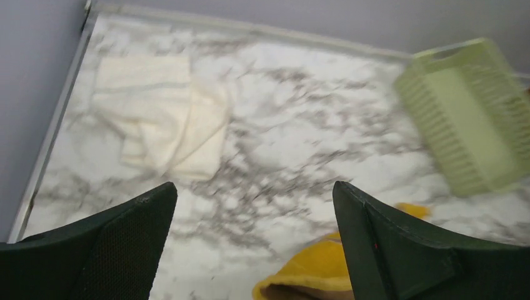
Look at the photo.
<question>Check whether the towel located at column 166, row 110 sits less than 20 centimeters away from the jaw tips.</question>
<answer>Nope.</answer>
